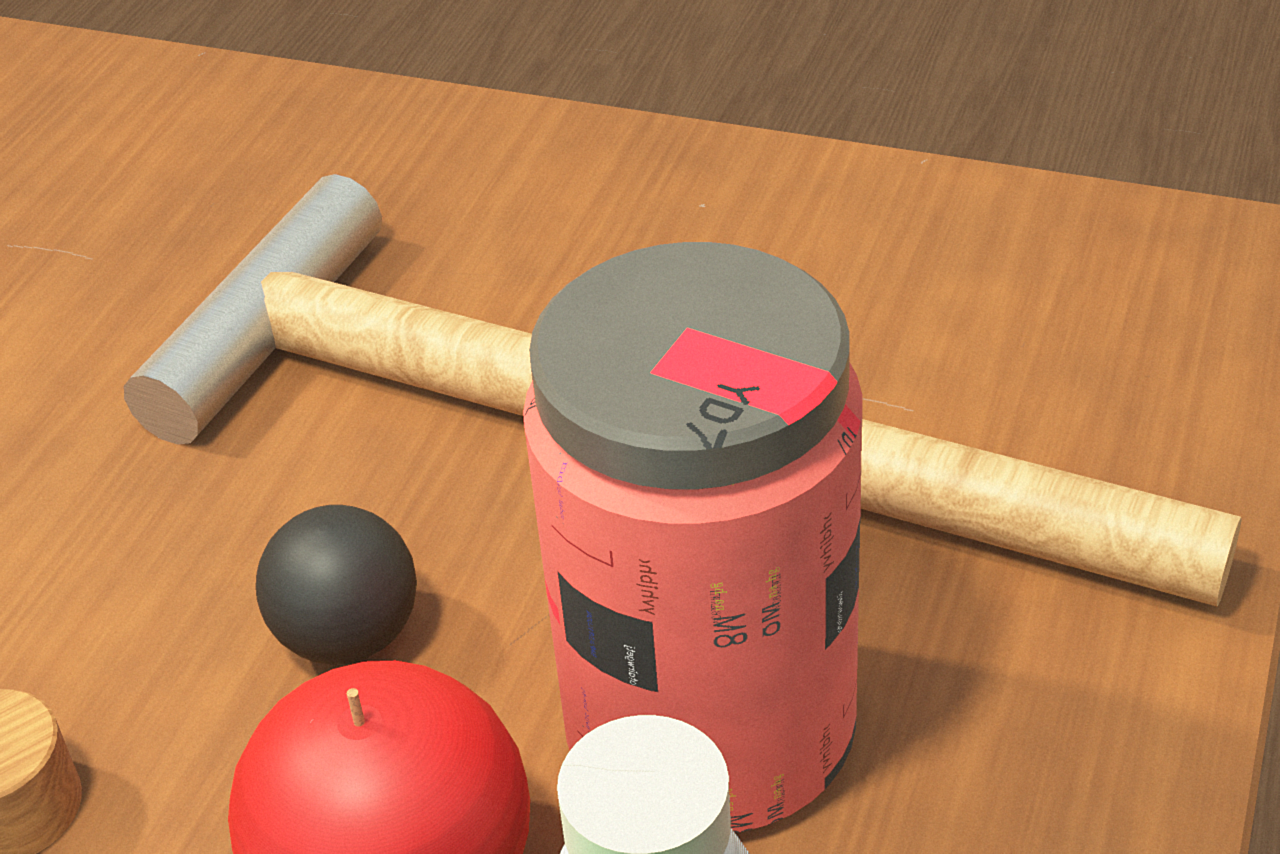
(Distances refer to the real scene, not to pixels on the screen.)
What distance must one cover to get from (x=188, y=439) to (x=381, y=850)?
21.4 centimetres

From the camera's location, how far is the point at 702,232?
0.678 meters

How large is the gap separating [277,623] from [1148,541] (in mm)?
231

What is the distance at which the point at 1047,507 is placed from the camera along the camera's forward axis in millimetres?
540

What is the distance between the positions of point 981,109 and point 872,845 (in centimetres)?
178.0

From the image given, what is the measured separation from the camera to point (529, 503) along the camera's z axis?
586 millimetres

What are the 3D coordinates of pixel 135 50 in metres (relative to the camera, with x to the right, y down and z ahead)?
(-0.199, -0.148, 0.788)

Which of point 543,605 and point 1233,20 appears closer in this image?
point 543,605

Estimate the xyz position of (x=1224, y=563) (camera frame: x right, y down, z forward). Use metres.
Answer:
(0.153, 0.036, 0.524)

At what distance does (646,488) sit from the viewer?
0.418 metres

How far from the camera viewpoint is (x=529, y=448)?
43.9 cm

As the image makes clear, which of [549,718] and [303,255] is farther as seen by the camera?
[303,255]

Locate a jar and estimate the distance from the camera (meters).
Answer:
[703,509], 0.416 meters

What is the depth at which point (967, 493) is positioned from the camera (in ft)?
1.797

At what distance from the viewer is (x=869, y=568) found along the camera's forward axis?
55.9cm

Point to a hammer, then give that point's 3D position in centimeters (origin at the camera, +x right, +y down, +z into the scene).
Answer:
(498, 376), at (-4.2, -1.5, 59.9)

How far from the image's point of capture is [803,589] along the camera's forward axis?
1.445 feet

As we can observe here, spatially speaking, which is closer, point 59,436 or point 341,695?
point 341,695

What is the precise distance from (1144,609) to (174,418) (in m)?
0.290
